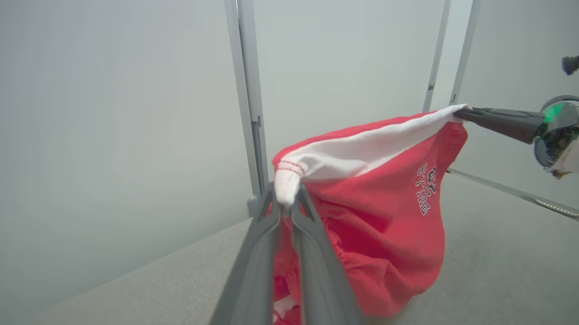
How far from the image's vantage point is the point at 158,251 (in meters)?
0.634

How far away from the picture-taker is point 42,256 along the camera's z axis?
47.3 cm

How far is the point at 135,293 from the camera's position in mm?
290

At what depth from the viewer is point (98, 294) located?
29.1cm

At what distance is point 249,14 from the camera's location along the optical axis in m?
0.556

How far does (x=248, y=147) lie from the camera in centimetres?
71.6

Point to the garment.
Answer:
[384,216]

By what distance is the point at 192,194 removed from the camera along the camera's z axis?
647mm

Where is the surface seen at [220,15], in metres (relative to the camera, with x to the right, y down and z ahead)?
(-0.165, -0.375, 0.516)

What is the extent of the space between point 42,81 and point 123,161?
20.3 cm

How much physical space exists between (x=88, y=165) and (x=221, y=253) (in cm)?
38.3

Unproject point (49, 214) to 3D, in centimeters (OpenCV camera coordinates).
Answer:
(-52.1, 9.0, 45.6)

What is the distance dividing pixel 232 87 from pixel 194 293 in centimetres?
50.6

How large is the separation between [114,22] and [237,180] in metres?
0.482

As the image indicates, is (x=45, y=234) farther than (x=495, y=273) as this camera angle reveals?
Yes

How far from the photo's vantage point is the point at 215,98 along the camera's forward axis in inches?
23.05

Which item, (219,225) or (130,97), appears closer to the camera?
(130,97)

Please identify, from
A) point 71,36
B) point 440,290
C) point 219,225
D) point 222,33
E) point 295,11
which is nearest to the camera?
point 440,290
